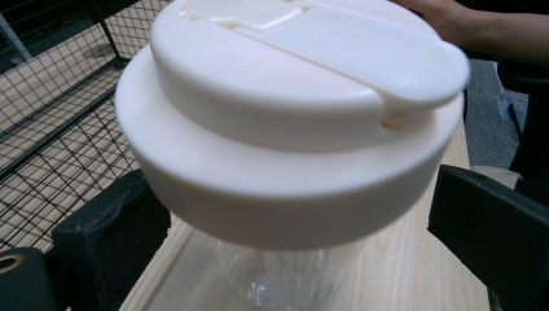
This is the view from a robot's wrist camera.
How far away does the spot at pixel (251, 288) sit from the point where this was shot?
about 19.6 centimeters
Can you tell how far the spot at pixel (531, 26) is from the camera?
about 34.8 centimeters
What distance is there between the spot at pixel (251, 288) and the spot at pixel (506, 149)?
about 139.0 centimeters
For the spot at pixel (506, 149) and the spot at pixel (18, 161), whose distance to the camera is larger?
the spot at pixel (506, 149)
